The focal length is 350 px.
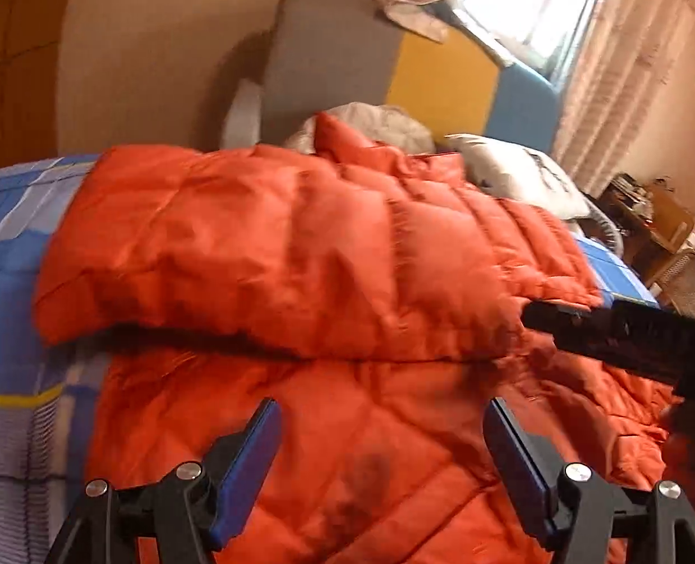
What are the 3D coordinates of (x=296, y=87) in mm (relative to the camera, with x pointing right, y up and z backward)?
(-154, 553, -866)

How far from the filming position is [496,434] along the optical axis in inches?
3.54

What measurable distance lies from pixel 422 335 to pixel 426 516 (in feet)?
0.286

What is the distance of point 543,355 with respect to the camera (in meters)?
0.209

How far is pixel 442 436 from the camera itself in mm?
140

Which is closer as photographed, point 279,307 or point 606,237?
point 279,307

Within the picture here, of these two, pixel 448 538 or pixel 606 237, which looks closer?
pixel 448 538

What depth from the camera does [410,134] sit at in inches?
34.54

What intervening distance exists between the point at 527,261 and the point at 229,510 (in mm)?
332

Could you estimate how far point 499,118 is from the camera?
3.455 feet

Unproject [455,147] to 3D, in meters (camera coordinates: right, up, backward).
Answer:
(0.283, 0.372, -0.862)

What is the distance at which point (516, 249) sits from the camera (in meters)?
0.316

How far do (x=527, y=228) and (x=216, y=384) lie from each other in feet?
1.184

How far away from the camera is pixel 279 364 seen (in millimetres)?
150

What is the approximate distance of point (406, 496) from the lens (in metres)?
0.115

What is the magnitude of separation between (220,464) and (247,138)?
1.885ft

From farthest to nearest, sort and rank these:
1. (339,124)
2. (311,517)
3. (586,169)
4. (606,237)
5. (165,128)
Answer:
(586,169) > (165,128) > (606,237) > (339,124) > (311,517)

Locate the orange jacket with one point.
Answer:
(297, 256)
